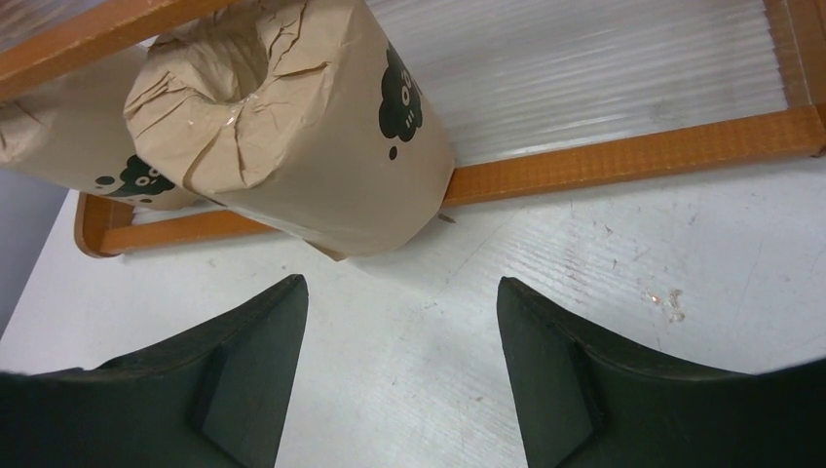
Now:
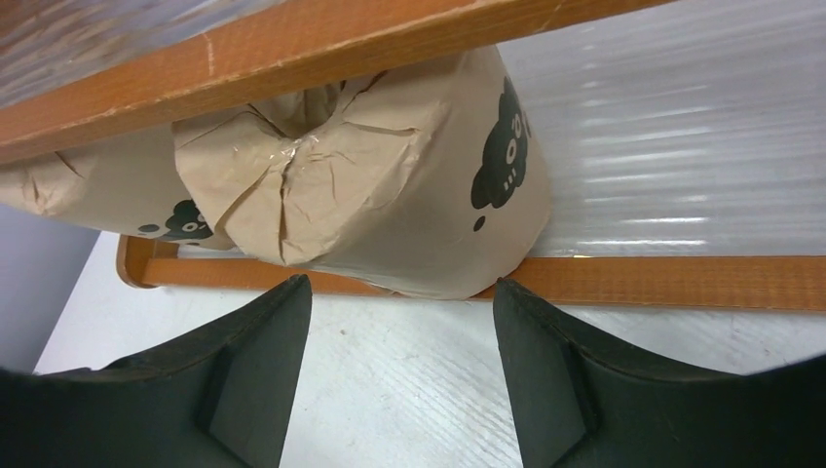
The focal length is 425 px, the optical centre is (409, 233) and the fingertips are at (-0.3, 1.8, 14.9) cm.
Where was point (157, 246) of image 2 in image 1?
[112, 215]
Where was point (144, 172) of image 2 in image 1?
[100, 126]
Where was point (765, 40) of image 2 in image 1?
out of view
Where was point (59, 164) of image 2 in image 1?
[24, 117]
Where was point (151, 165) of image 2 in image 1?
[106, 120]
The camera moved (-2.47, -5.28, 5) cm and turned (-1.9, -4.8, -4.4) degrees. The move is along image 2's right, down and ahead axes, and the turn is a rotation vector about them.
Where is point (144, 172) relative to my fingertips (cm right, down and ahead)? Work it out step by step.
In image 1: (100, 126)
Lens distortion: small
Without the rotation = (100, 126) rotated by (1.9, 4.8, 4.4) degrees = (158, 96)
Parallax in y = 96 - 172 = -76 px
Pixels from centre = 96 - 233 = -137 px
Depth = (focal length × move down - pixels from centre × move ahead) / parallax = (425 × (-5.28) - (-137) × 5) / (-76) = (-2244 - (-685)) / (-76) = -1559 / (-76) = 20.5 cm
Right of the camera ≈ -13.0 cm
Down from the camera ≈ -3.0 cm
Offset = (right, down, depth) - fingertips = (-13.0, -3.0, 20.5) - (-0.3, 1.8, 14.9) = (-12.7, -4.8, 5.6) cm
Would the fingertips close on that exact spot? no
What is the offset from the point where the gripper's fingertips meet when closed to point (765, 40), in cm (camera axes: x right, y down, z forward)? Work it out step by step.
In image 1: out of view, so can't triangulate
Depth by eye ≈ 18.5 cm
Right of the camera ≈ 15.7 cm
Down from the camera ≈ -8.5 cm
Offset = (right, down, depth) - fingertips = (15.7, -8.5, 18.5) - (-0.3, 1.8, 14.9) = (16.0, -10.3, 3.6) cm
Would the fingertips close on that exact spot? no
